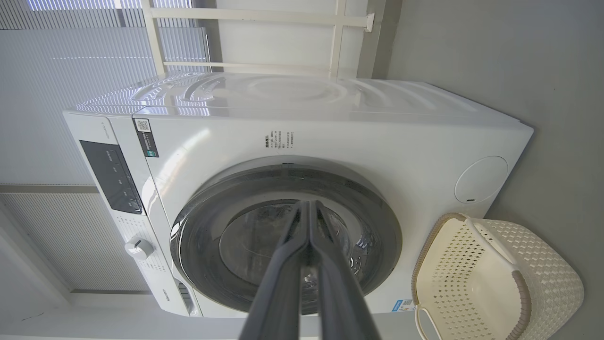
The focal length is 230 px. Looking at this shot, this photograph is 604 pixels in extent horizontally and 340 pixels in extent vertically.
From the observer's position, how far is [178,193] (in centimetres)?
40.8

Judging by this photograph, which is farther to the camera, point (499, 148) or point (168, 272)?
point (168, 272)

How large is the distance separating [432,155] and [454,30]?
450mm

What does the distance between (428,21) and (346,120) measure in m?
0.626

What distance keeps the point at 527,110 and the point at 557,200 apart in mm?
167

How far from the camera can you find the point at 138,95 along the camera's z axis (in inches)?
16.59

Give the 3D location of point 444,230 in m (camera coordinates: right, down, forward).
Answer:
(0.293, 0.129, 0.476)

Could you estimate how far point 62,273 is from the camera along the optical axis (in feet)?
5.099

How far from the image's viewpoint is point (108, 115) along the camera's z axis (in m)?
0.344

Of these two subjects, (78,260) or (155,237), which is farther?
(78,260)

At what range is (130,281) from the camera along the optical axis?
1.634m

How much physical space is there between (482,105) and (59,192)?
1900mm

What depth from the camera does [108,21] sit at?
850mm

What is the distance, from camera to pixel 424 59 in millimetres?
732

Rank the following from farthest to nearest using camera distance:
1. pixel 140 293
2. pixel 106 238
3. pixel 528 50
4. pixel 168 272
pixel 140 293
pixel 106 238
pixel 168 272
pixel 528 50

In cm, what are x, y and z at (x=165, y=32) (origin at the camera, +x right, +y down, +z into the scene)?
(-54.5, -53.9, 89.1)

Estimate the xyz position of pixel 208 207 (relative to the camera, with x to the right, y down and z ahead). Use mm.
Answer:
(-158, 65, 384)

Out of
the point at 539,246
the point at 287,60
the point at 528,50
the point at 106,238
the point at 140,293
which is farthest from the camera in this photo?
the point at 140,293

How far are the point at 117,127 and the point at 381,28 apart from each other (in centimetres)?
89.7

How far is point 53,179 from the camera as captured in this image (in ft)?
3.892

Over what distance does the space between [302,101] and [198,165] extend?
213mm

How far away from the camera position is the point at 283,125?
351 millimetres

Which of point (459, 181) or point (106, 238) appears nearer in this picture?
point (459, 181)
